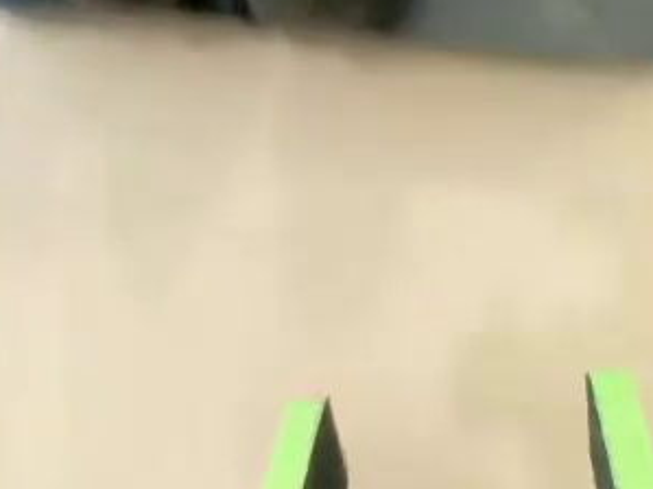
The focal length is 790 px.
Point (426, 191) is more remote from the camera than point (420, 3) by 5.9 centimetres.
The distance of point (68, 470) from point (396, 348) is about 23.9 centimetres.
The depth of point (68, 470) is 49.3 centimetres.
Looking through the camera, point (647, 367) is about 37.9 centimetres away.
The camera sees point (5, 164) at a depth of 52.0 centimetres.
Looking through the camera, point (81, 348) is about 49.1 centimetres away.
